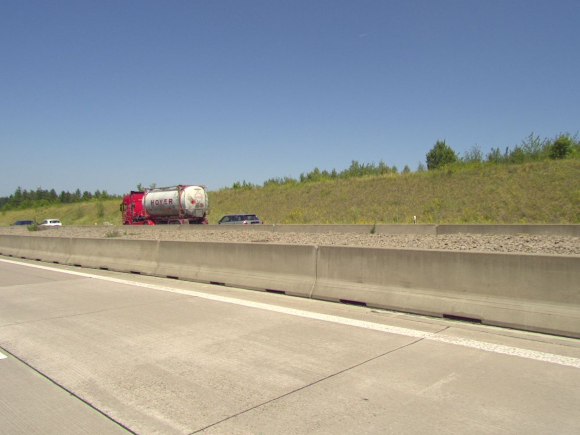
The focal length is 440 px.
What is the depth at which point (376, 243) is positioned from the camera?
364 inches

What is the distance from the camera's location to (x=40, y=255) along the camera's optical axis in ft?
61.0

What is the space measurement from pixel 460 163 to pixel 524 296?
35.9 metres

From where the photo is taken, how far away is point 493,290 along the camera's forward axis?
622cm

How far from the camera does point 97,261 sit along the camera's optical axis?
49.4ft

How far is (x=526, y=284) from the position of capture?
588 centimetres

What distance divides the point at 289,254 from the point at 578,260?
17.0ft

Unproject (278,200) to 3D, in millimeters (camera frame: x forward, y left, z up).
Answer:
(48517, 1266, 1824)

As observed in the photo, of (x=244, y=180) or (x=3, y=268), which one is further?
(x=244, y=180)

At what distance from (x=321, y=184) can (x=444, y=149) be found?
13106 mm

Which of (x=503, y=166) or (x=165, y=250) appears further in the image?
(x=503, y=166)

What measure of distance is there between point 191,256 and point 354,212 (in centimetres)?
2813

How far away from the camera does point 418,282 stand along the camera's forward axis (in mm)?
6995

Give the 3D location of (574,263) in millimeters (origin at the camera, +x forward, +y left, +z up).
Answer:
(5511, -3685, -576)

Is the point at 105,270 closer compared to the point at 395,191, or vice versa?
the point at 105,270

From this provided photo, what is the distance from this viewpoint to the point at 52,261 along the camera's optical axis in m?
17.7

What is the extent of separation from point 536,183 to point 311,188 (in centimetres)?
2277

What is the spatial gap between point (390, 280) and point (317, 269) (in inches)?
64.6

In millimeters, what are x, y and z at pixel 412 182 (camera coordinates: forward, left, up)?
(38592, -10945, 3042)

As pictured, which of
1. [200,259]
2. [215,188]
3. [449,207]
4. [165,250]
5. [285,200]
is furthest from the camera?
[285,200]

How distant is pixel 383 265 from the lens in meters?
7.48

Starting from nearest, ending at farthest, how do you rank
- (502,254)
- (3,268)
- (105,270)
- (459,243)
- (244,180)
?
(502,254) → (459,243) → (105,270) → (3,268) → (244,180)

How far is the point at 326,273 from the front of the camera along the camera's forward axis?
27.4ft
